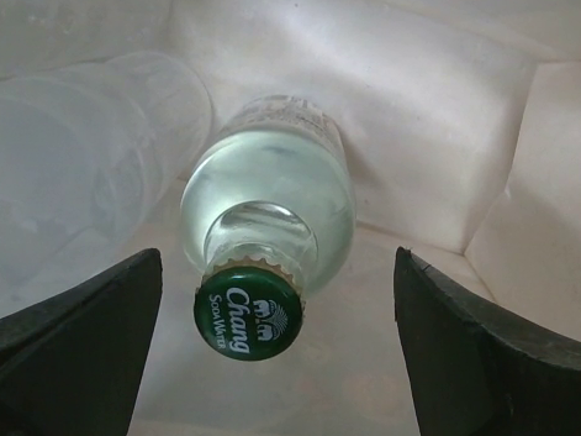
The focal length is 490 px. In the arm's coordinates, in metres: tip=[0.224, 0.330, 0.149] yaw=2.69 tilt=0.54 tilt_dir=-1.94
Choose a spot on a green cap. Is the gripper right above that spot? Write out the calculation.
Green cap: at (248, 308)
Where the gripper would land: (274, 261)
Offset right in the image ≈ -0.003 m
Offset up in the image ≈ 0.004 m
Image right, in the arm's axes = (cos(yaw), sin(yaw)) = (cos(2.69), sin(2.69)) = (-0.900, 0.436)
Image up, in the arm's axes = (-sin(yaw), cos(yaw)) = (-0.436, -0.900)
Move = offset right · image right + offset up · image up = -0.003 · (-0.900, 0.436) + 0.004 · (-0.436, -0.900) = (0.001, -0.005) m
New position = tip + move = (0.224, 0.330) + (0.001, -0.005) = (0.225, 0.325) m
Distance to move = √(0.001² + (-0.005)²) = 0.005 m
Lined up (within 0.02 m)? 0.005 < 0.02, so yes
